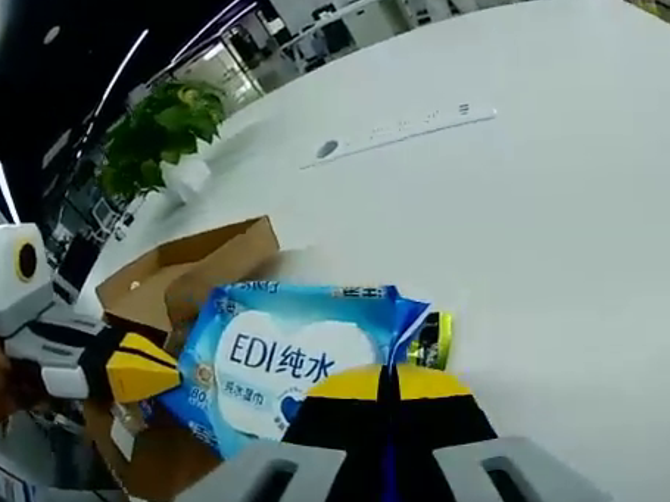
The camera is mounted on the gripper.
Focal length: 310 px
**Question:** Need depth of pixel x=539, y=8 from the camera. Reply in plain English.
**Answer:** I'd say 17.2 in.

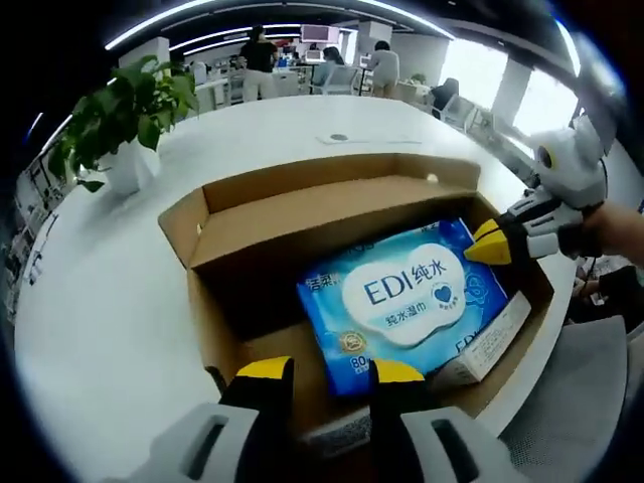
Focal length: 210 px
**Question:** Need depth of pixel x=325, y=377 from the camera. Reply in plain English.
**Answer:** I'd say 6.2 in.

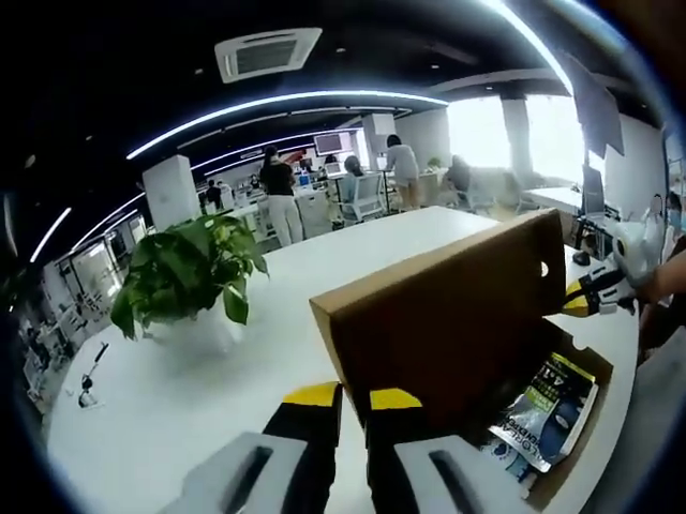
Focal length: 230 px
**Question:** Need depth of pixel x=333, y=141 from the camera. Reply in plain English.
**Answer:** I'd say 112.4 in.

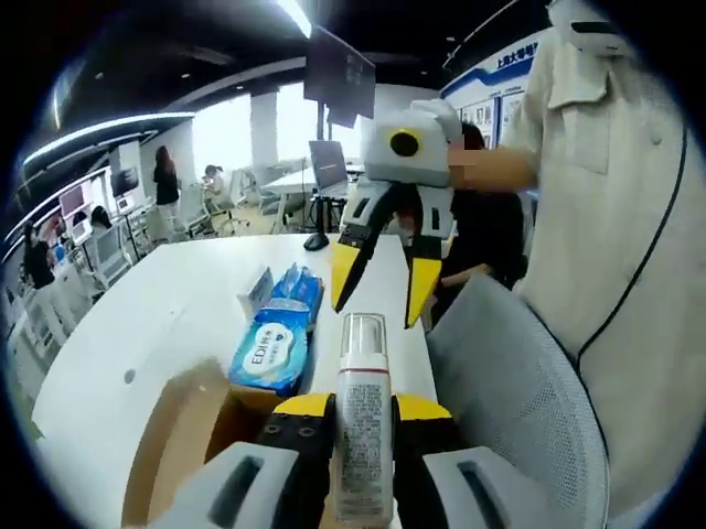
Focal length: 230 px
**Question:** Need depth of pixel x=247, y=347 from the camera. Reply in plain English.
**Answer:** I'd say 13.2 in.

